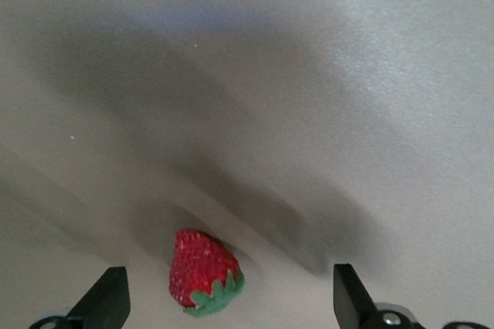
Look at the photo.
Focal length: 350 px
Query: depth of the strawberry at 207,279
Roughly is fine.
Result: 15 cm
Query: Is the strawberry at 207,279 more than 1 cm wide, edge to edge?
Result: yes
